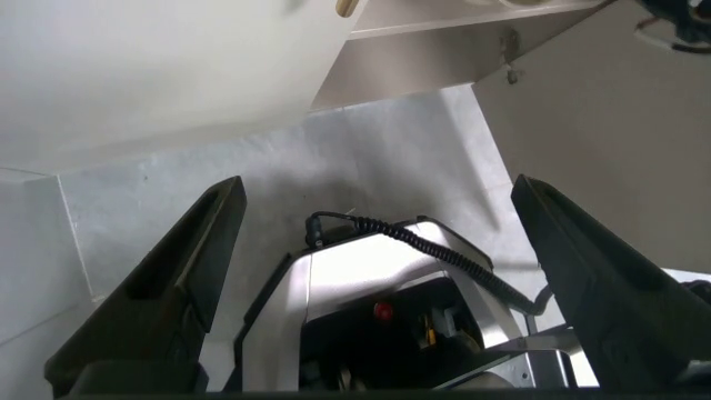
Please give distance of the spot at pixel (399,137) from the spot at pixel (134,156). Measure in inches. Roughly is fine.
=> 21 in
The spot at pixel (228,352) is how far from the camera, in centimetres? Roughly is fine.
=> 72 cm
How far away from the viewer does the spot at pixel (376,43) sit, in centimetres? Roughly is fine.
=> 68 cm
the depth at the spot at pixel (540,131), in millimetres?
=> 654 mm
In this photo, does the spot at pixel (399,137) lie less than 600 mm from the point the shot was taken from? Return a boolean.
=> false
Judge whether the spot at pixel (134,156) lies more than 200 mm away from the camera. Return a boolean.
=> true
